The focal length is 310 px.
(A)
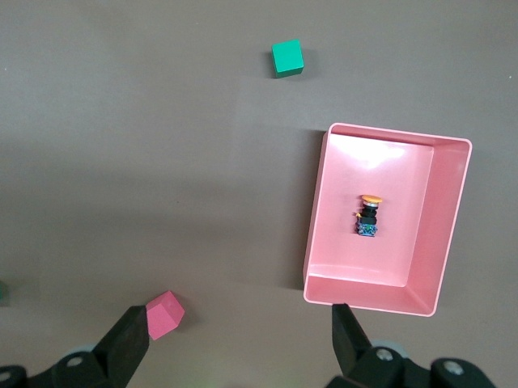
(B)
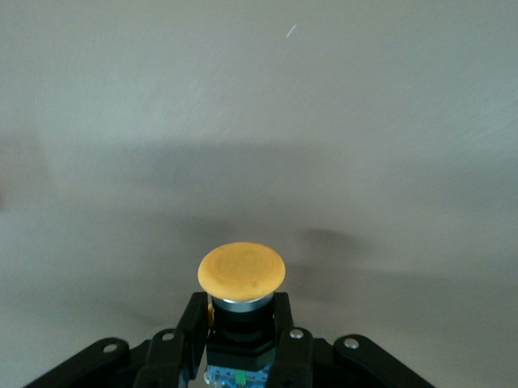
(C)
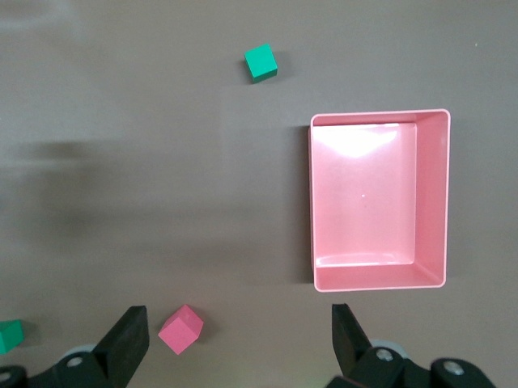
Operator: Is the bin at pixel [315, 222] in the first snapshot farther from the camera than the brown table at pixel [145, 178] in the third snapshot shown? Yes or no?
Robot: No
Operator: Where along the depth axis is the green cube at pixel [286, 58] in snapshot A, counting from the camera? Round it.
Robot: Approximately 0.55 metres
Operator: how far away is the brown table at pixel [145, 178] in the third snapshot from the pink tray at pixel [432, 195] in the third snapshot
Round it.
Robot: Approximately 0.58 metres
